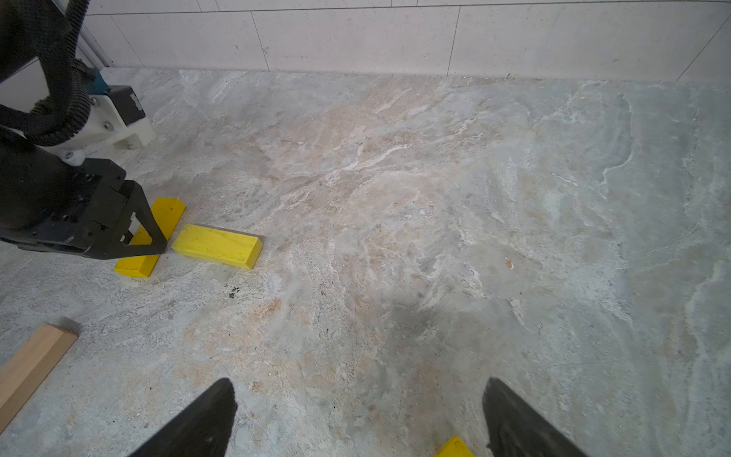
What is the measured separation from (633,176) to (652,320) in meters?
0.155

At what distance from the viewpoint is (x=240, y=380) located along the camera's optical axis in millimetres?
200

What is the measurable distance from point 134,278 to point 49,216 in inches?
3.56

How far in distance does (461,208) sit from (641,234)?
0.160m

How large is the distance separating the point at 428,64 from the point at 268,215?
345 millimetres

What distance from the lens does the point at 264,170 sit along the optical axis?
33.5cm

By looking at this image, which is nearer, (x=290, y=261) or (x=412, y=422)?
(x=412, y=422)

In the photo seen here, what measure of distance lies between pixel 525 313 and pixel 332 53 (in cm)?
44.9

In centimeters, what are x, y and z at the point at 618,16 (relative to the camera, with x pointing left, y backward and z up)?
(-32.2, -36.0, 25.2)

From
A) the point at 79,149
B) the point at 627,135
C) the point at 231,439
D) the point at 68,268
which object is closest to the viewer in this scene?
the point at 231,439

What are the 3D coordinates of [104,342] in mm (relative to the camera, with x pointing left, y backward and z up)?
(243, -223, -99)

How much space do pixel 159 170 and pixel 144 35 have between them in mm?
336

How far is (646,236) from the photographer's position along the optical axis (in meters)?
0.250

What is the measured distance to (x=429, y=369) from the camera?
197mm

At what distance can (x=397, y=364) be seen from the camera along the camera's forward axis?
200 millimetres

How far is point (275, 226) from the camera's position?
28.4 cm

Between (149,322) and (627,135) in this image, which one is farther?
(627,135)

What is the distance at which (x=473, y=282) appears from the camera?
23.4cm

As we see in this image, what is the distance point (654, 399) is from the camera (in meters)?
0.181

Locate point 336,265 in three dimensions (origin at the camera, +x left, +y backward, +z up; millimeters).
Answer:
(30, -252, -35)

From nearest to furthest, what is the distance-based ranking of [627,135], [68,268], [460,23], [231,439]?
1. [231,439]
2. [68,268]
3. [627,135]
4. [460,23]

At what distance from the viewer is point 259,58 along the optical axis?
0.480 metres

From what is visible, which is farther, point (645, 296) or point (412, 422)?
point (645, 296)
